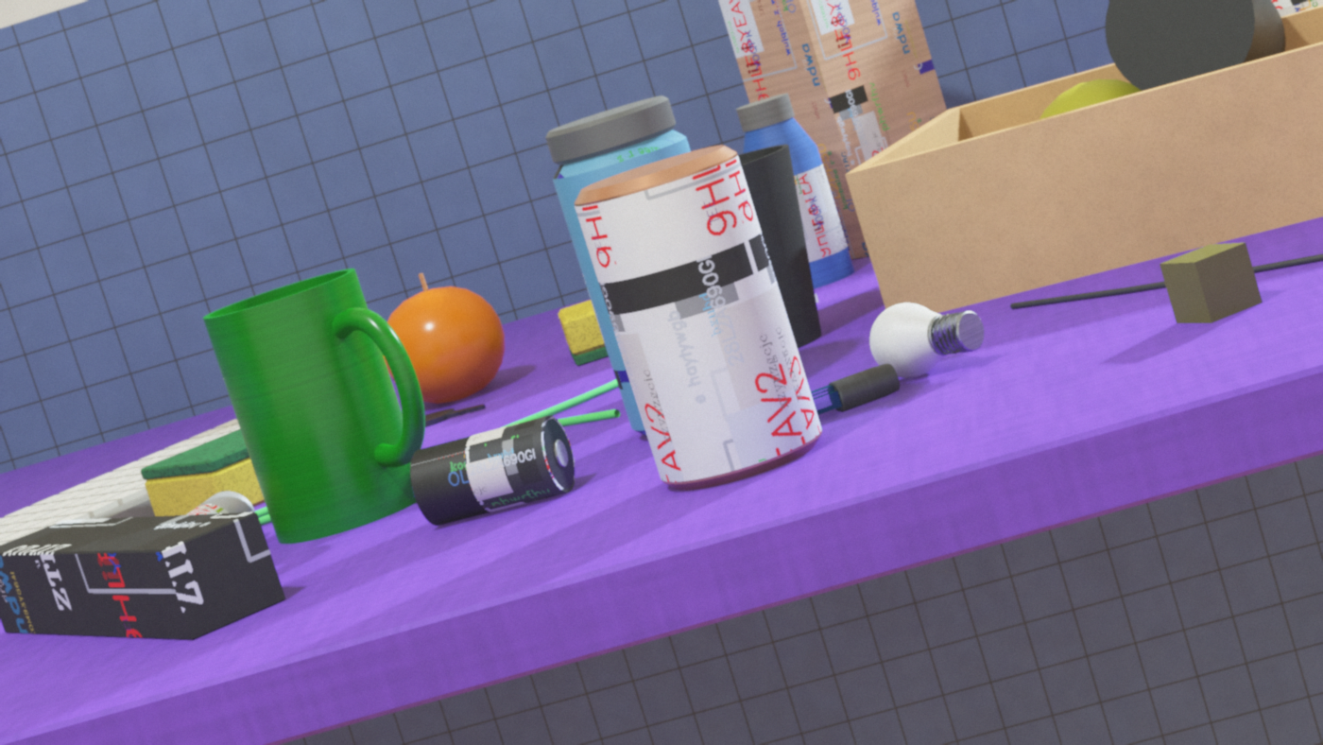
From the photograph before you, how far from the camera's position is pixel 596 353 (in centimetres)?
157.0

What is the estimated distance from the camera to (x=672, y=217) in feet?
3.546

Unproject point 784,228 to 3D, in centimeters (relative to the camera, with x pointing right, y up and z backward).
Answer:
(5.9, 6.9, -137.8)

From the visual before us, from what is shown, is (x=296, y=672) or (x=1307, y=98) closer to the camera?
(x=296, y=672)

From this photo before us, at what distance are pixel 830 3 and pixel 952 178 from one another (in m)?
0.320

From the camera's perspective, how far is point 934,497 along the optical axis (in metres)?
0.998

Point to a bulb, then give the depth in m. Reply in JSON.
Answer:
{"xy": [922, 337], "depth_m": 1.185}

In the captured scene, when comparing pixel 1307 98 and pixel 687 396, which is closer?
pixel 687 396

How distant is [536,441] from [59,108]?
83.0cm

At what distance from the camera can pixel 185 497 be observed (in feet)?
4.725

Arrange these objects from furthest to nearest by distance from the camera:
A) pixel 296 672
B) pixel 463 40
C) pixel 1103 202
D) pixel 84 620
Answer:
pixel 463 40
pixel 1103 202
pixel 84 620
pixel 296 672

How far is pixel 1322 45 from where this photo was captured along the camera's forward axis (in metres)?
1.271

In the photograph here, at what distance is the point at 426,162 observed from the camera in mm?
1884

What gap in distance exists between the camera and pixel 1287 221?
129.5 centimetres

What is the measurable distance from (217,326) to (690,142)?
64.8 cm

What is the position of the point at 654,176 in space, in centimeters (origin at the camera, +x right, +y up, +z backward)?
(-0.3, 7.4, -108.2)

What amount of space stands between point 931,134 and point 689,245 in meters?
0.416

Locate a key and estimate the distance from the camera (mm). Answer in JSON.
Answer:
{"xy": [449, 414], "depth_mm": 1523}

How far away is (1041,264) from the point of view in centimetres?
133.8
